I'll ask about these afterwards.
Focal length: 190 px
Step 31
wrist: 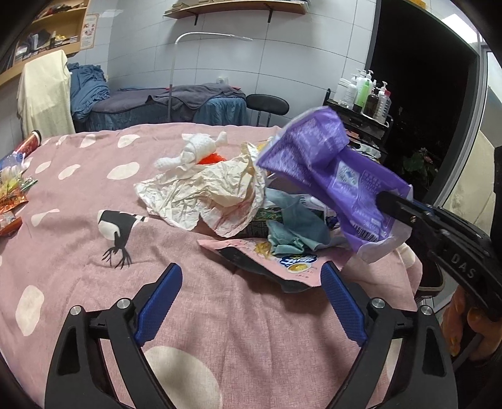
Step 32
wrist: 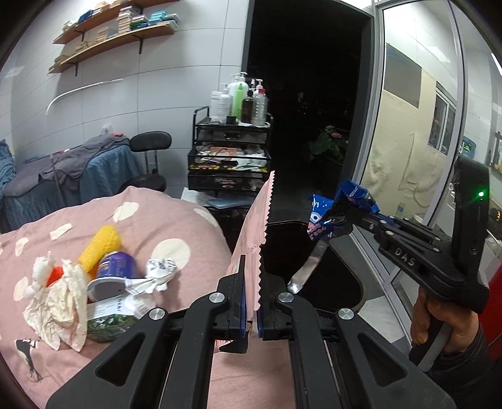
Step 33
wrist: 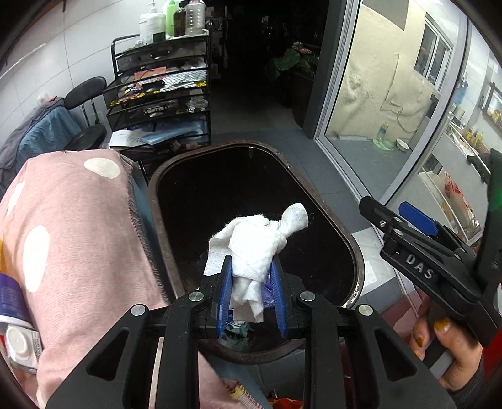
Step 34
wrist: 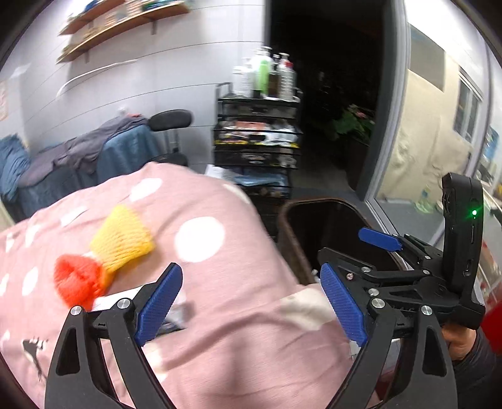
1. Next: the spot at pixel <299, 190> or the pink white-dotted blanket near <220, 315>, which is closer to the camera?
the pink white-dotted blanket near <220, 315>
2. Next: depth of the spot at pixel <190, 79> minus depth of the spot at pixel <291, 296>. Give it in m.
0.818 m
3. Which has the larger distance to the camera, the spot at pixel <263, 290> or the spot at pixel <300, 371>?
the spot at pixel <263, 290>
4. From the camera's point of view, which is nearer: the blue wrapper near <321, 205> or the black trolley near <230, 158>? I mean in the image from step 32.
the blue wrapper
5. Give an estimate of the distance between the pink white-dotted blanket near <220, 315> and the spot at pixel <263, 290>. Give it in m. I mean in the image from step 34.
0.054 m
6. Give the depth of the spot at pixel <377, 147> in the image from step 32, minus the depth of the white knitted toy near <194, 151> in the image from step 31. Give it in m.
1.073 m
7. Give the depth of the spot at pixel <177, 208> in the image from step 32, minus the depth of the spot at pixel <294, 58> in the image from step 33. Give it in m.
-0.959 m
